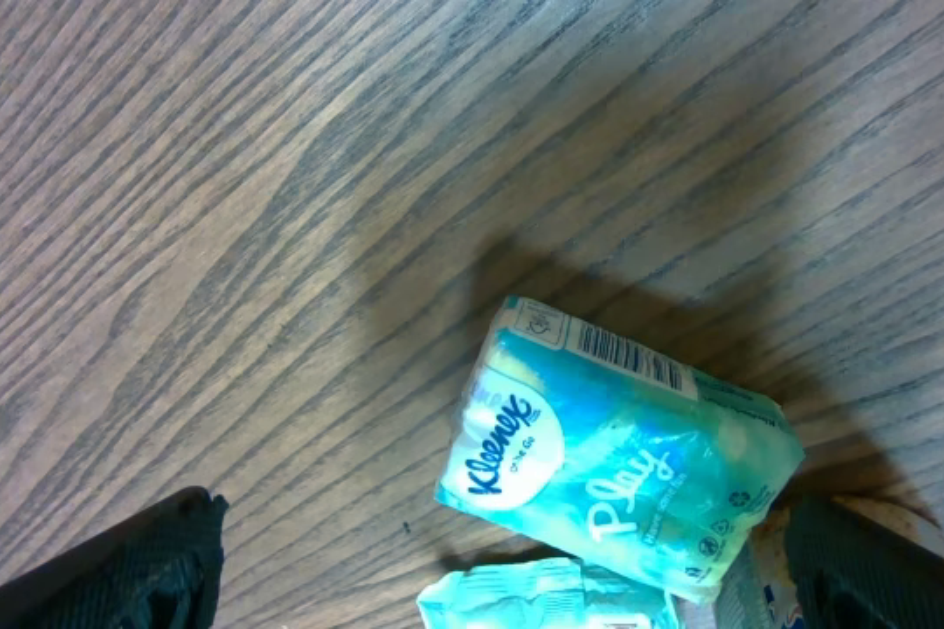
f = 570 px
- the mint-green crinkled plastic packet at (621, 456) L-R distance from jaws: 2.3 cm right
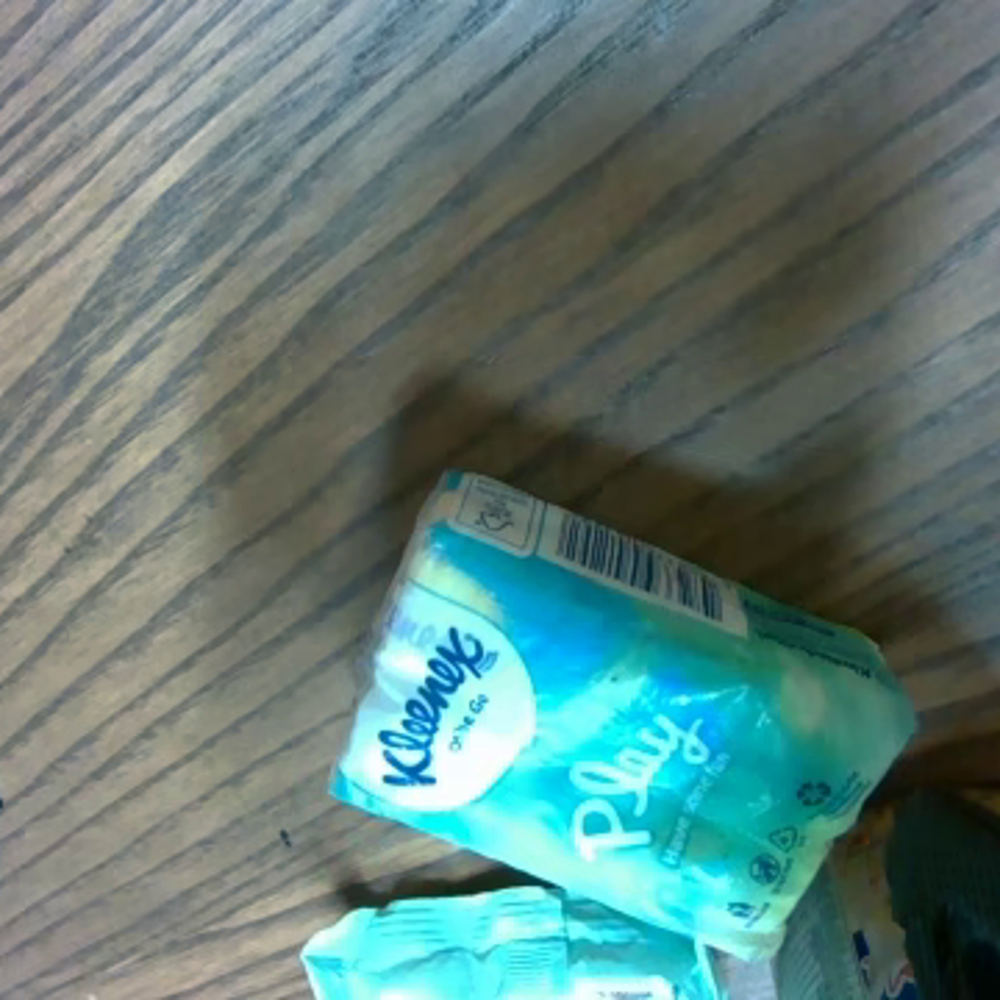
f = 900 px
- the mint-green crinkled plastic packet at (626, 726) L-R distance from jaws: 2.3 cm right
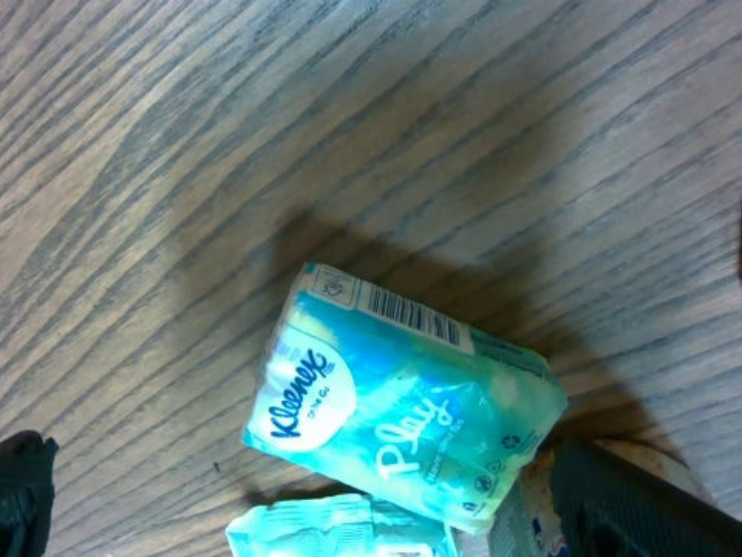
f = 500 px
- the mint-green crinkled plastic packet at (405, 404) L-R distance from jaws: 2.3 cm right
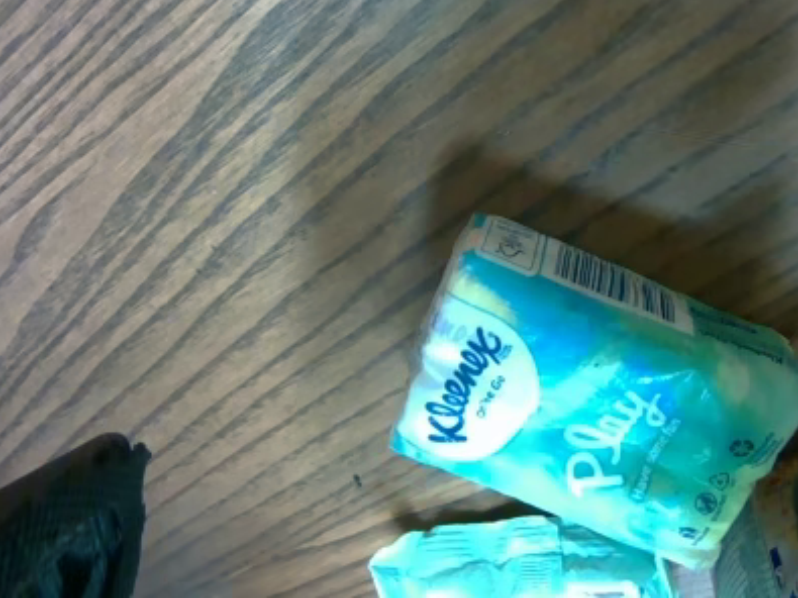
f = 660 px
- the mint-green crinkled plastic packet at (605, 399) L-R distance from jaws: 2.3 cm right
